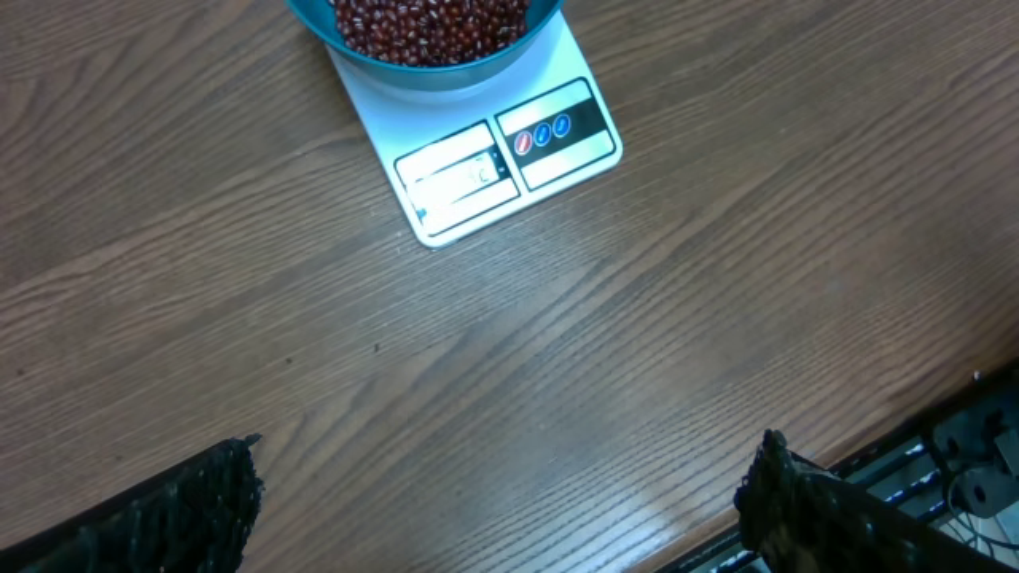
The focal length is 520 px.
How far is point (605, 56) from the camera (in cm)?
37.0
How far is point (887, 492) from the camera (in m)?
0.34
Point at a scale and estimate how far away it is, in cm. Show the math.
Location: (486, 145)
Edge pixels: (375, 152), (582, 56)
Apparent span = √((582 − 375)² + (152 − 56)²) = 228 px
True span ≈ 15.2 cm
Distance from the camera = focal length × true span ÷ apparent span = 520 × 15.2 ÷ 228 = 34.7 cm
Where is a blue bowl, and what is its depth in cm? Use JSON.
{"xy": [454, 77], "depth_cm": 27.7}
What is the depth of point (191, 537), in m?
0.08
